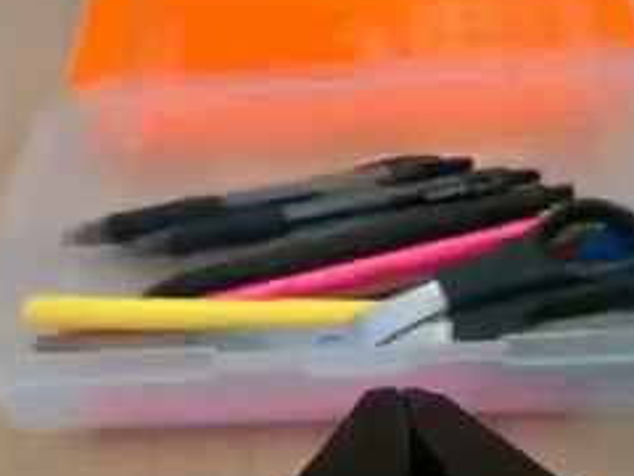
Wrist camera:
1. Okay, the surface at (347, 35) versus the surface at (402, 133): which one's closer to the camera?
The surface at (402, 133).
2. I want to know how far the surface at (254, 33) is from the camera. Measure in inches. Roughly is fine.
16 in.
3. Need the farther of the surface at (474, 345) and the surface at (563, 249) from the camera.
The surface at (563, 249).
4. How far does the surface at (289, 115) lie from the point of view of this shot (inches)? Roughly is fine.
13 in.
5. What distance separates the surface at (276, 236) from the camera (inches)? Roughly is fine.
11 in.
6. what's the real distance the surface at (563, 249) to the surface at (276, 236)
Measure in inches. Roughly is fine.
4 in.
